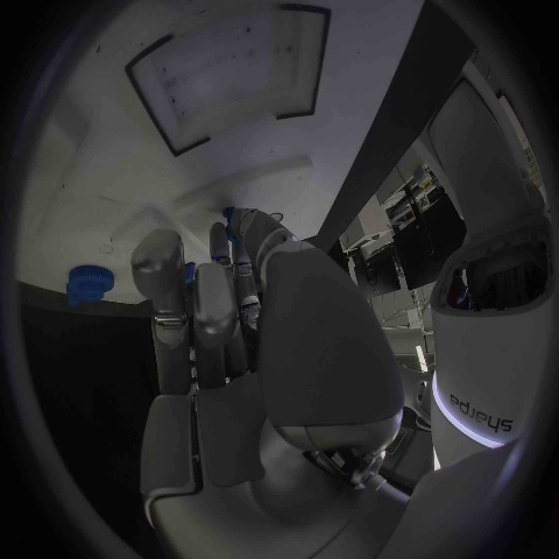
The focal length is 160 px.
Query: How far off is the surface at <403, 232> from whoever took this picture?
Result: In this image, the depth of the surface at <403, 232> is roughly 86.6 cm.
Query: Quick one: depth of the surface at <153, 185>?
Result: Looking through the camera, the surface at <153, 185> is about 7.7 cm away.
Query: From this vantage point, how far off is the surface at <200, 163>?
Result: The estimated depth of the surface at <200, 163> from the camera is 8.2 cm.
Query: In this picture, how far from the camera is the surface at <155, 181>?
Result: The distance from the camera to the surface at <155, 181> is 7.5 cm.
